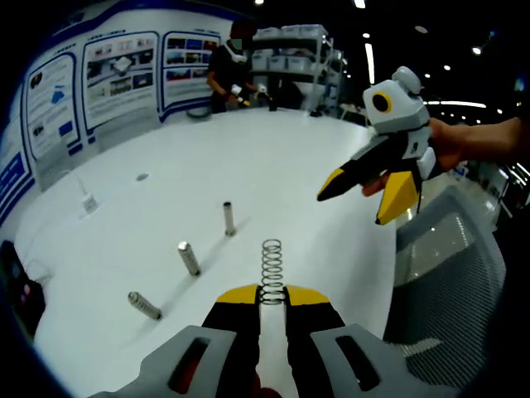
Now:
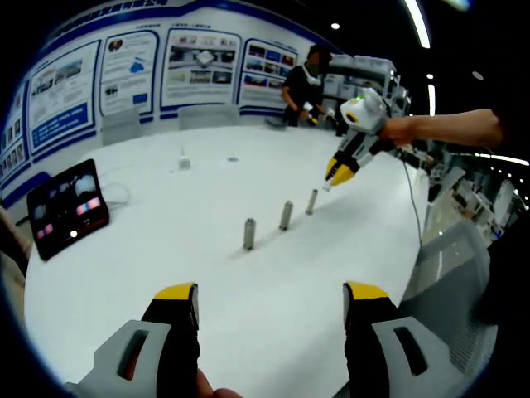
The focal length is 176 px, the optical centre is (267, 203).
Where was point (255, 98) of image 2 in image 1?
[180, 92]
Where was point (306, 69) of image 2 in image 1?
[230, 47]
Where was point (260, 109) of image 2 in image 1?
[186, 102]
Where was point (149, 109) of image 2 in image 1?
[76, 137]
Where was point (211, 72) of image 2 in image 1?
[131, 78]
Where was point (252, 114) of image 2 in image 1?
[178, 110]
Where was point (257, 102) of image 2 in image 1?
[182, 96]
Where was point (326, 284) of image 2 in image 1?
[268, 350]
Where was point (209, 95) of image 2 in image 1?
[132, 103]
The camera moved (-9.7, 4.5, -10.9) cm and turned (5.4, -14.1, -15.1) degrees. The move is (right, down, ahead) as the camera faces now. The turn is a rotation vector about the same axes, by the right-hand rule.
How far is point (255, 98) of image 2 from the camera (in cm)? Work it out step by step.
Match in image 1: (180, 92)
Lens distortion: too large to triangulate
Depth ≈ 217.3 cm
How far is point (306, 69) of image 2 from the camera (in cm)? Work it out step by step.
Match in image 1: (230, 47)
Lens distortion: too large to triangulate
Depth ≈ 116.7 cm
